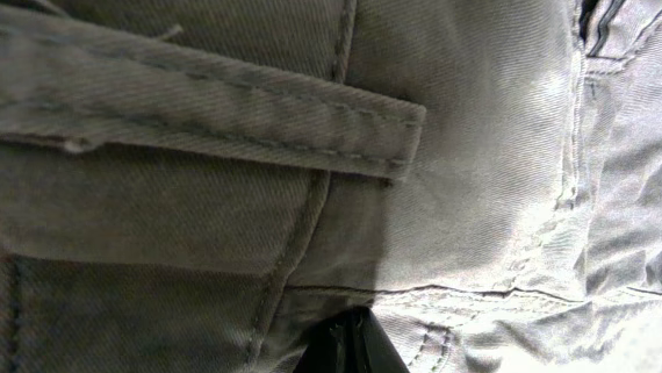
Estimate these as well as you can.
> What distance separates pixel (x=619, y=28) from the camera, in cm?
8.4 cm
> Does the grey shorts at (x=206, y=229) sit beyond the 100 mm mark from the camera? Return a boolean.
False
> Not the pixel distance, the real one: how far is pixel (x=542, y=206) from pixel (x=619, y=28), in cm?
4.4 cm
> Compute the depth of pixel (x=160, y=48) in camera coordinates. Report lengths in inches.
2.0 in
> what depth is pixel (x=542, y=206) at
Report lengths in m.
0.093 m
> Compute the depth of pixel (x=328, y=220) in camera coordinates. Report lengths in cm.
7.5 cm
